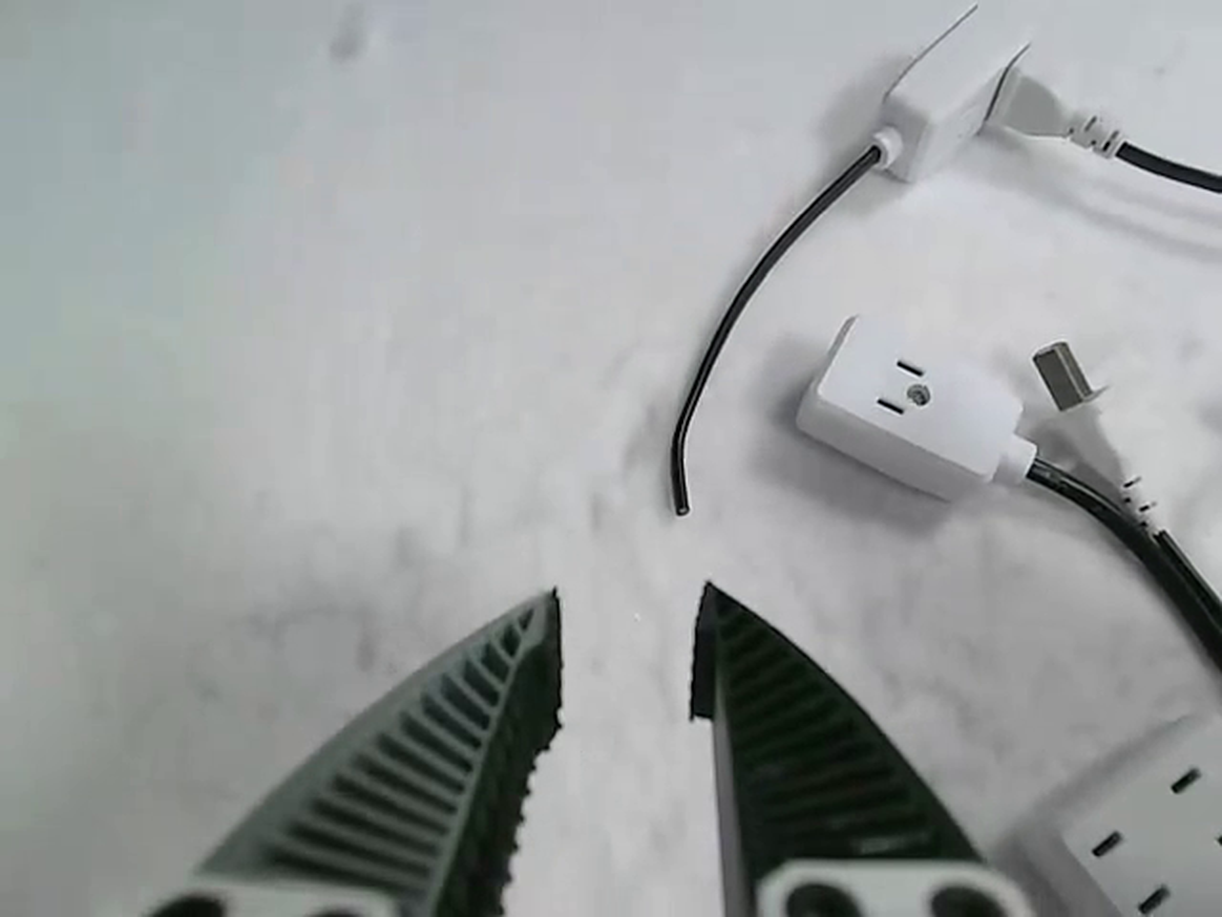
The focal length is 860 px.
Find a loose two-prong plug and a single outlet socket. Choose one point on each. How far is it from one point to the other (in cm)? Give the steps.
Loose two-prong plug: at (1064, 375), depth ≈ 21.7 cm
Single outlet socket: at (915, 405), depth ≈ 21.5 cm
Difference across the image ≈ 3.9 cm
Depth difference = 21.7 - 21.5 = 0.2 cm
Distance = √(difference across the image² + depth difference²) = √(3.9² + 0.2²) = 3.9 cm
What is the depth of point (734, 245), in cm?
26.3
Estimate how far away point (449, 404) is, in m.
0.248
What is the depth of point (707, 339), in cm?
25.0
